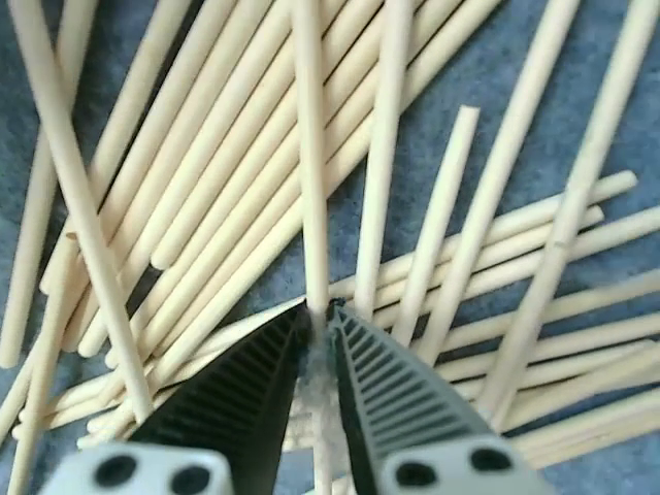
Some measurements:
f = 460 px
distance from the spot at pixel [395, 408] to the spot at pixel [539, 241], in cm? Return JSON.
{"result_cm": 5.8}
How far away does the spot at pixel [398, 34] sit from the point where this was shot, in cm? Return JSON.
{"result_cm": 9.3}
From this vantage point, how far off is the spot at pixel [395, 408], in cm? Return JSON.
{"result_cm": 9.1}
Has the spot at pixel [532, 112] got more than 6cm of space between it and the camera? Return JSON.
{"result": true}
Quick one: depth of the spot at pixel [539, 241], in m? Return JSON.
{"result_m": 0.117}
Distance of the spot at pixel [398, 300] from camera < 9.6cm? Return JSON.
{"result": false}
